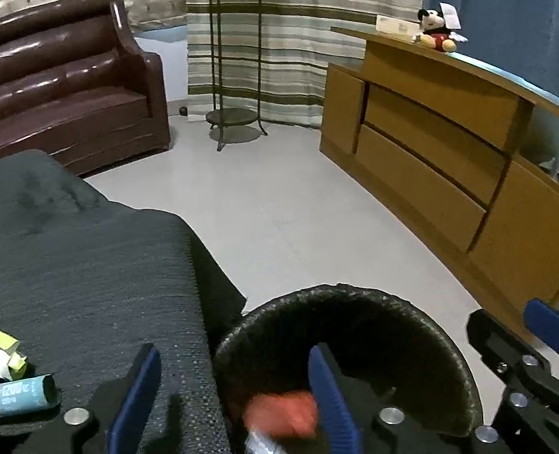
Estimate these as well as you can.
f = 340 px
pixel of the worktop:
(44, 265)
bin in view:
yes
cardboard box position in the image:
no cardboard box visible
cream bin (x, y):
not found
